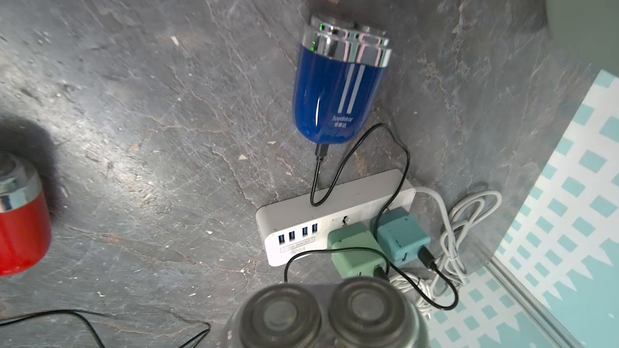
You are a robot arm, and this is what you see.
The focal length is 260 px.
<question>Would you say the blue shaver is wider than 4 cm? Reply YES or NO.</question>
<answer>YES.</answer>
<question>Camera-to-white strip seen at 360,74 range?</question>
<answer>15.2 cm.</answer>
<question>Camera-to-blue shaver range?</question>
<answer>14.0 cm.</answer>
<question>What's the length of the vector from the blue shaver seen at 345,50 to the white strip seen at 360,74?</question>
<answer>1.7 cm.</answer>
